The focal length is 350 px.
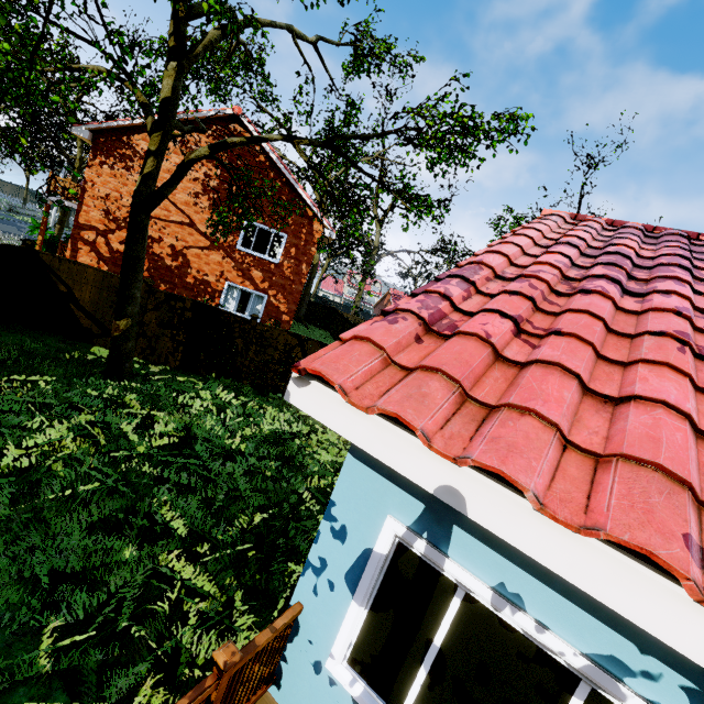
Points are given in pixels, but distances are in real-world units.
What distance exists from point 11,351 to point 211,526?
748 centimetres

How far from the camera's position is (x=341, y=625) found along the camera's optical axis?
278 centimetres

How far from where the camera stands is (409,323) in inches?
107

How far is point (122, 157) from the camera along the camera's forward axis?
14781 millimetres

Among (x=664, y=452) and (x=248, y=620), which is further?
(x=248, y=620)

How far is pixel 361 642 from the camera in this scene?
271 cm

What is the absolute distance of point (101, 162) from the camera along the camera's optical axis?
1469 cm

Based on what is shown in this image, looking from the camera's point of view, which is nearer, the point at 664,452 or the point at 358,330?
the point at 664,452

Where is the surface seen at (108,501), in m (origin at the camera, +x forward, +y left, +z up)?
(5.42, 3.75, -2.29)

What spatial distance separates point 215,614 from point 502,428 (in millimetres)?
4426

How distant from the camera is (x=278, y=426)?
9.84 m

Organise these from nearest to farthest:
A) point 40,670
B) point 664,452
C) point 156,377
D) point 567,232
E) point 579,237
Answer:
point 664,452 → point 40,670 → point 579,237 → point 567,232 → point 156,377

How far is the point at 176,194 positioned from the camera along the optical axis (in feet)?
50.6

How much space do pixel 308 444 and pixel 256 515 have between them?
3.66m

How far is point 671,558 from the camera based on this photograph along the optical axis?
1287 mm

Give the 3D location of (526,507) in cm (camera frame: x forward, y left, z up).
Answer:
(160, -79, -71)

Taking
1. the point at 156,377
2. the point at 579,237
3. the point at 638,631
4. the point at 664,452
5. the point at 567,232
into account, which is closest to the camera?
the point at 664,452

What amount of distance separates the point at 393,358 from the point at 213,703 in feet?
8.36

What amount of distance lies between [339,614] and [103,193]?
18278mm

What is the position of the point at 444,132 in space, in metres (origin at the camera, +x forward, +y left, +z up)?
(9.12, -2.41, 5.69)

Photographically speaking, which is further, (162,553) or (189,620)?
(162,553)

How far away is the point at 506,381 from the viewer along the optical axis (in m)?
2.28

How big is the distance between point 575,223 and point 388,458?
5917 mm
